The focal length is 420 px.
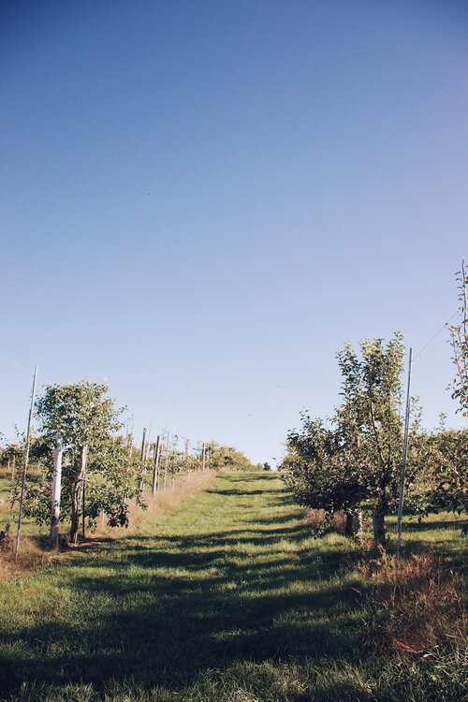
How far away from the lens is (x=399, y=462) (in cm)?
1195

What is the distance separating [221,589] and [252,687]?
5010mm

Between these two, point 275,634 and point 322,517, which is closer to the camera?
point 275,634

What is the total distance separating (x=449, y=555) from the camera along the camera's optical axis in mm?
12453

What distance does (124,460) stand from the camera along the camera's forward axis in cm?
1691

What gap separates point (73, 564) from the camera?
12.9m

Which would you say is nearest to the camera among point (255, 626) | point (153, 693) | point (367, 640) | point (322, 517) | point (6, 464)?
point (153, 693)

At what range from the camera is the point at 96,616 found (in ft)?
27.7

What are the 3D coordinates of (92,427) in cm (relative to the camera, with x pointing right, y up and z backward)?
(-549, -296, -1642)

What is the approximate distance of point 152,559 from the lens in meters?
13.7

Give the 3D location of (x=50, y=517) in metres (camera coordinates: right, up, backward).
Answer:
(-6.50, -5.87, -14.98)

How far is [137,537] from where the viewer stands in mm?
17750

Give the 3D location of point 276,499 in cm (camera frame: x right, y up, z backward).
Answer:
(346, -1204, -3441)

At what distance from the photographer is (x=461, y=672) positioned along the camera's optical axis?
5094 millimetres

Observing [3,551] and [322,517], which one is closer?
[3,551]

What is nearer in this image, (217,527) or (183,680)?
(183,680)

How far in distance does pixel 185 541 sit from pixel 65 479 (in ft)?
17.6

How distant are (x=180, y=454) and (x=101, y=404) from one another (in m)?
40.6

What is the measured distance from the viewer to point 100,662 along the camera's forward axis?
6.43 meters

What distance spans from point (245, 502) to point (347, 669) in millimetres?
27916

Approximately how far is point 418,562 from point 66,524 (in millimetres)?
16008

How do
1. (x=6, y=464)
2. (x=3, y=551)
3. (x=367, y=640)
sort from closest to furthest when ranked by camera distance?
(x=367, y=640) < (x=3, y=551) < (x=6, y=464)

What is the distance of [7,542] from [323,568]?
1007cm
